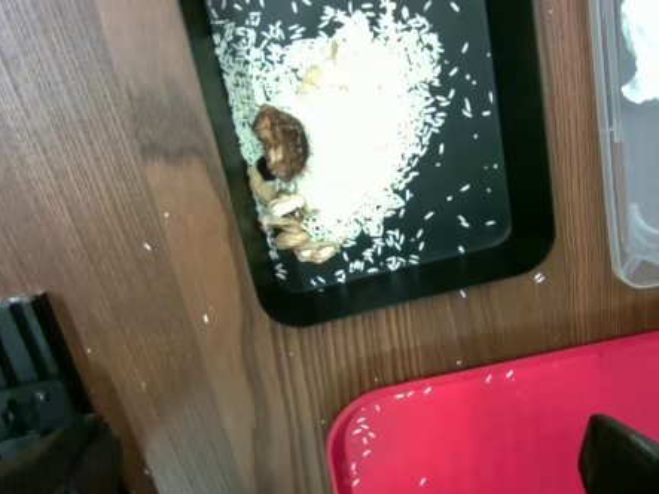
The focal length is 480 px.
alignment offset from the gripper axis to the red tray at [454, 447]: right 0.082 m; down 0.221 m
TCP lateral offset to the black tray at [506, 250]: right 0.109 m
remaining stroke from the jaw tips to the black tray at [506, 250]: 0.239 m
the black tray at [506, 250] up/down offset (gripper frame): down 0.065 m
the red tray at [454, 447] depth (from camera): 0.380 m
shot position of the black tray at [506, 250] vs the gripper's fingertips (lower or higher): higher
